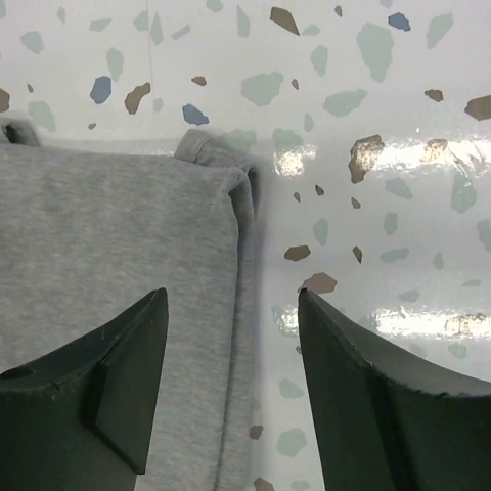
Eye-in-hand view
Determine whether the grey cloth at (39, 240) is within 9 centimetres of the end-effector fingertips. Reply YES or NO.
NO
